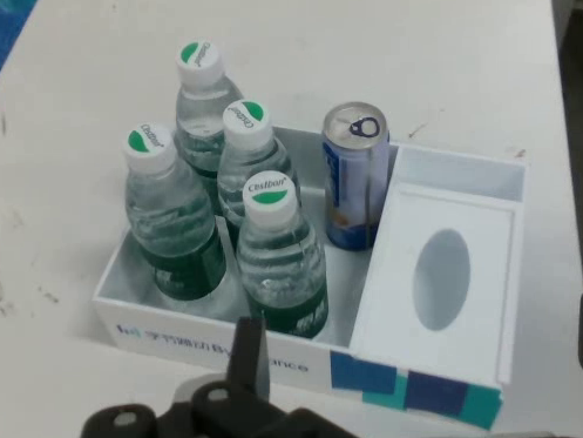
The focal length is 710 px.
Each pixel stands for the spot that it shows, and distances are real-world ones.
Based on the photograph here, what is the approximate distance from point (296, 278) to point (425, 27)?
0.444 metres

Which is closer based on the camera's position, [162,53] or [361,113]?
[361,113]

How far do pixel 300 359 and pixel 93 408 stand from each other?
17.0 centimetres

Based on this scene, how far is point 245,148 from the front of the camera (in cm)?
46.7

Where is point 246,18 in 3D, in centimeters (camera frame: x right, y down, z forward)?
(-5.0, -22.8, 82.0)

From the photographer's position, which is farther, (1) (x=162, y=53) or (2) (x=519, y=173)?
(1) (x=162, y=53)

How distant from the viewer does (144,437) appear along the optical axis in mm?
120

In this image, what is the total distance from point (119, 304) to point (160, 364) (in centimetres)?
8.2

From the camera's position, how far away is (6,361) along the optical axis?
0.575 metres

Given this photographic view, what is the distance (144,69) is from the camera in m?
0.775

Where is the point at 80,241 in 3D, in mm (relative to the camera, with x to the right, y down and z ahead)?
(-189, 20, 643)

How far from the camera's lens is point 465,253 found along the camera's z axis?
52.5 centimetres

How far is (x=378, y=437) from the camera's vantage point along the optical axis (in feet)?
1.712

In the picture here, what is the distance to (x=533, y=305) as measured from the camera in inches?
22.86

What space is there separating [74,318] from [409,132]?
36.0cm

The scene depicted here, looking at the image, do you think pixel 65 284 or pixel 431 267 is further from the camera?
pixel 65 284

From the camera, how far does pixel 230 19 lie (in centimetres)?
81.9

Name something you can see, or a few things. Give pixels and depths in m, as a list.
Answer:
- can (354, 173): 0.530 m
